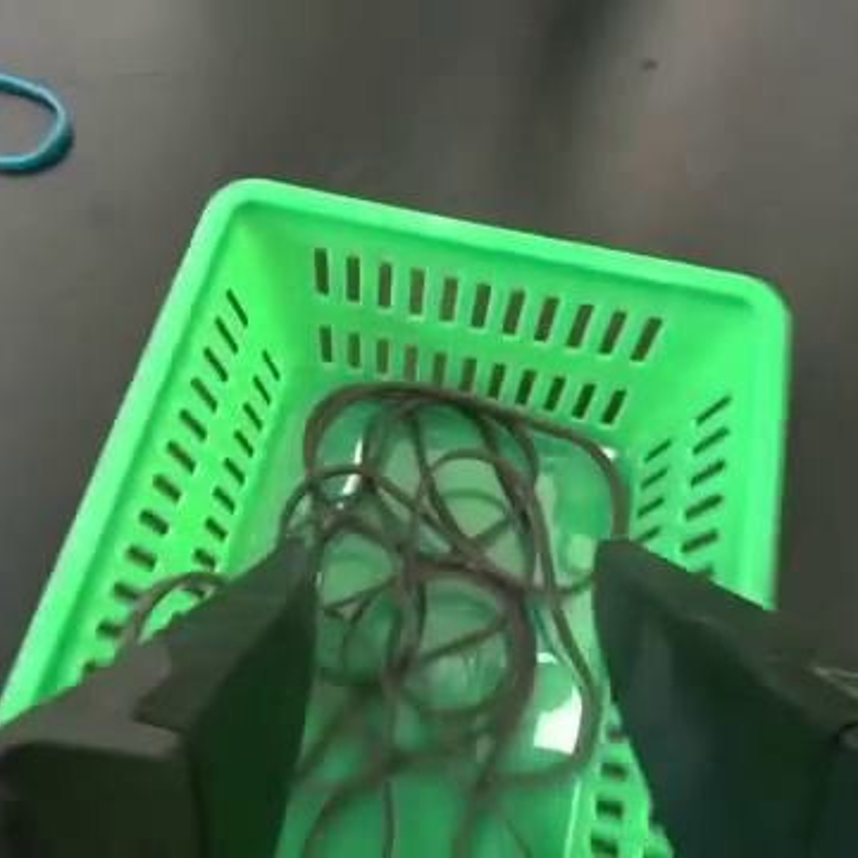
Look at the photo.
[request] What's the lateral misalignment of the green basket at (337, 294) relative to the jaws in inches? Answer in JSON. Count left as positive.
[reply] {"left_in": 0.8}
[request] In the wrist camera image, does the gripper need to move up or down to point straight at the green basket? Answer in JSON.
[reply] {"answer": "up"}
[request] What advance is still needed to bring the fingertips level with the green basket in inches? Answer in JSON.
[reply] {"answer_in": 2.8}
